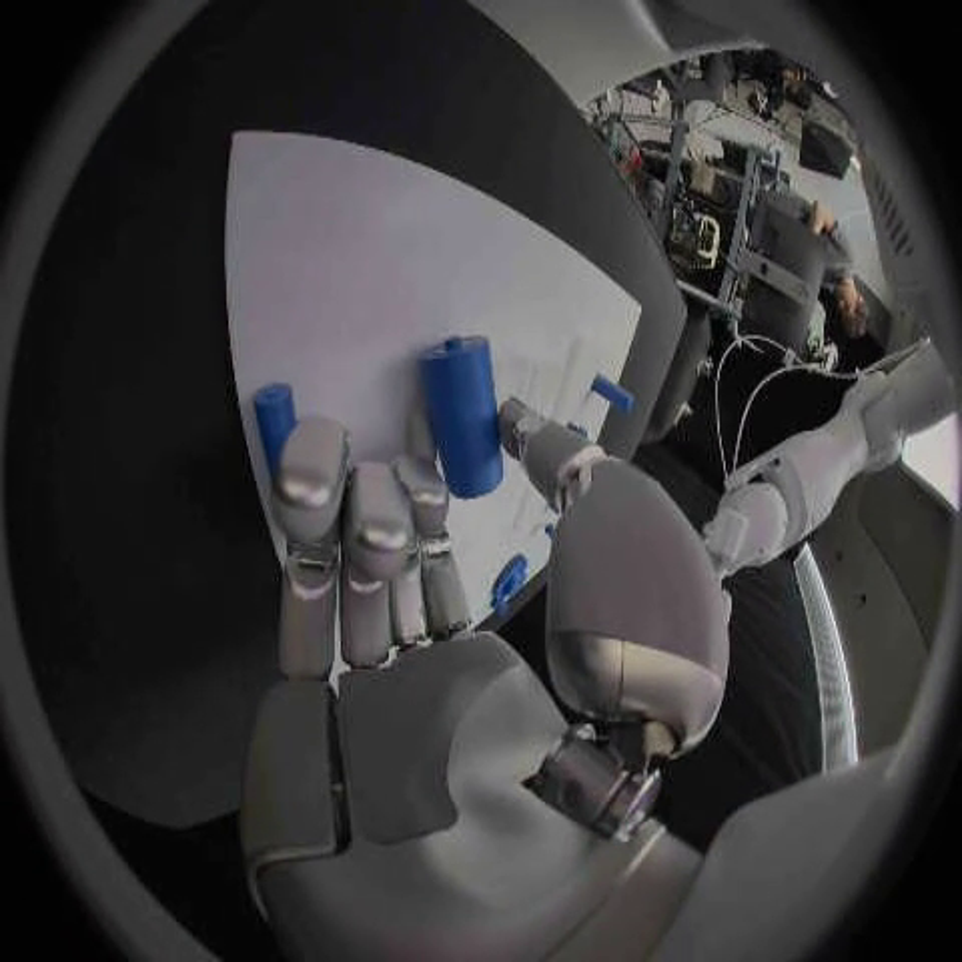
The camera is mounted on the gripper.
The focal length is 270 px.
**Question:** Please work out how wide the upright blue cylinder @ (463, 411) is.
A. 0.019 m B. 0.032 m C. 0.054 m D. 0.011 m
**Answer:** B.

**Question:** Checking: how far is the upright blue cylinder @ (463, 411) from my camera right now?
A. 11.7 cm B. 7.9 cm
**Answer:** A.

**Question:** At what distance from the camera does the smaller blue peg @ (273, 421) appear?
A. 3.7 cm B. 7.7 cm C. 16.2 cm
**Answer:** B.

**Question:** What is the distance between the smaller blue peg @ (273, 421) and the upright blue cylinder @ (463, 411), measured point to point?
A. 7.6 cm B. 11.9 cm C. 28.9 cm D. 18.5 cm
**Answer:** A.

